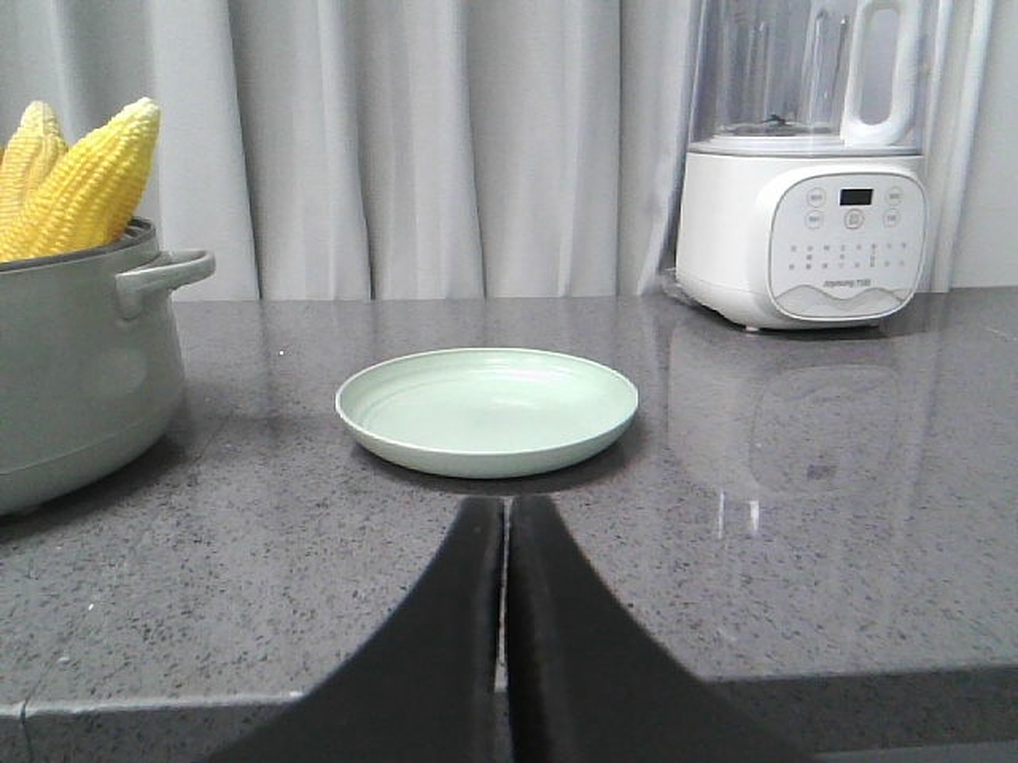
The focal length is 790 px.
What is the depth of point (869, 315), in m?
0.715
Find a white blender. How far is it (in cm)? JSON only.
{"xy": [804, 197], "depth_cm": 67.1}
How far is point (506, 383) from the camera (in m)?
0.567
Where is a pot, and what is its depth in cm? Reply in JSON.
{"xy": [89, 348], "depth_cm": 39.8}
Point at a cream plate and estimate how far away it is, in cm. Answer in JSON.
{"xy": [471, 412], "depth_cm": 52.8}
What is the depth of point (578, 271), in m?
0.890
